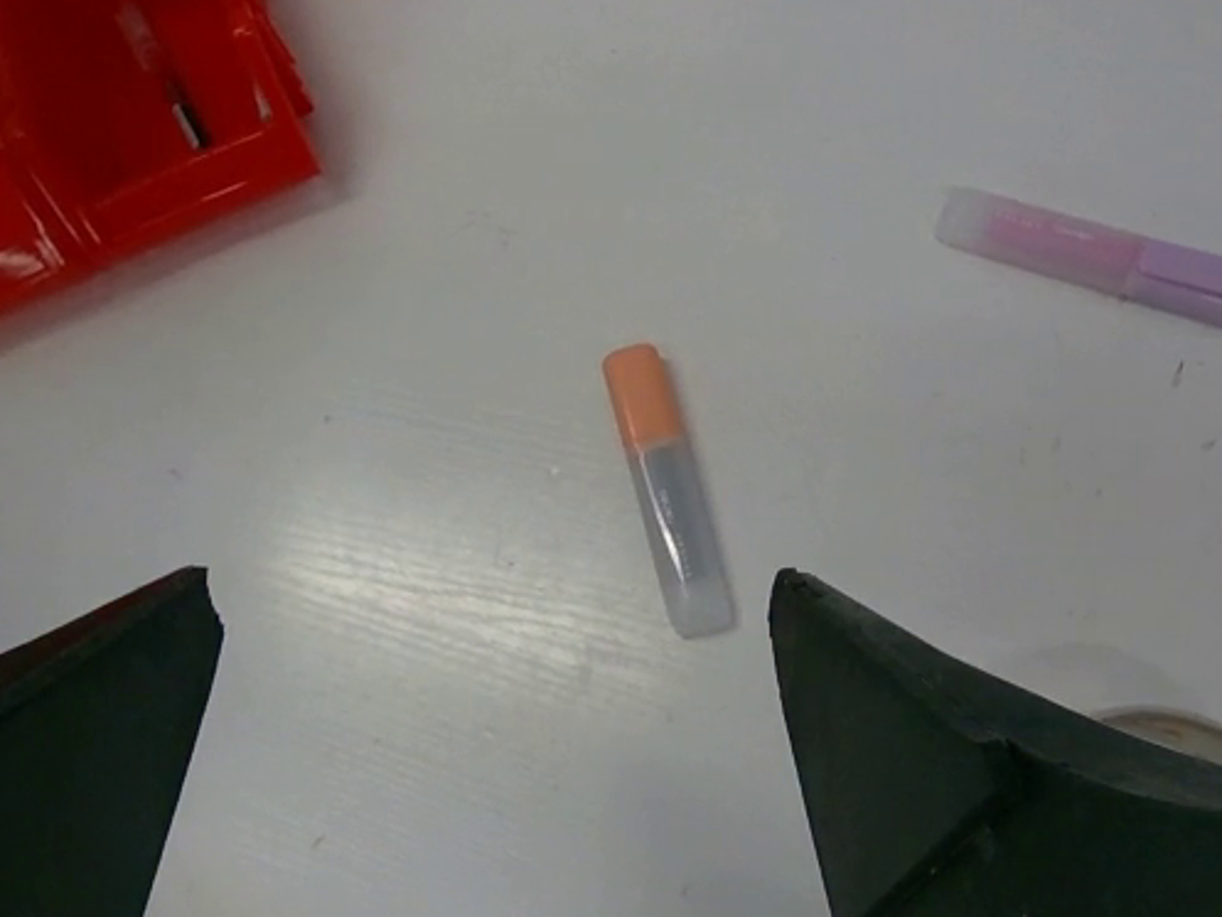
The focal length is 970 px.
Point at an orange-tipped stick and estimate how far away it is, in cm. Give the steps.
Pixel: (667, 490)
Opposite edges: (630, 345), (709, 634)
Span in the image = √((709 - 630)² + (634 - 345)²) = 300 px
Actual span ≈ 11.9 cm
Distance from the camera = focal length · actual span / span in the image = 970 · 11.9 / 300 = 38.5 cm
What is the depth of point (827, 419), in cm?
38.3
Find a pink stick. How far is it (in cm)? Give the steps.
Pixel: (1105, 256)
Opposite edges: (1095, 290), (1112, 226)
Span in the image = √((1112 - 1095)² + (290 - 226)²) = 66 px
Actual span ≈ 2.5 cm
Distance from the camera = focal length · actual span / span in the image = 970 · 2.5 / 66 = 36.7 cm
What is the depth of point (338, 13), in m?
0.50
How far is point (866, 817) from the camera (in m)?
0.11
